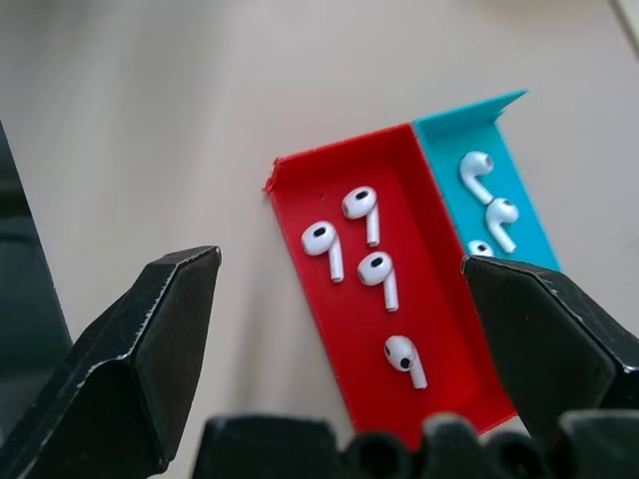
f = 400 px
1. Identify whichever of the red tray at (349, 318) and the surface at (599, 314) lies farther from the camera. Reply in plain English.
The red tray at (349, 318), by depth.
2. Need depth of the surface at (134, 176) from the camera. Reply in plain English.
It's about 7.7 inches away.
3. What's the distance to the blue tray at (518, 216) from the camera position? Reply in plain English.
I'd say 8.7 inches.
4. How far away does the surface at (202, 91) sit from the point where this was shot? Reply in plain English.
Depth: 8.3 inches.
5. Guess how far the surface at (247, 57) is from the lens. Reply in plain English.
Its depth is about 8.6 inches.
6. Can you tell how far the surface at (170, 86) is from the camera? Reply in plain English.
Approximately 8.2 inches.
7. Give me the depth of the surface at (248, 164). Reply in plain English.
Close to 8.1 inches.
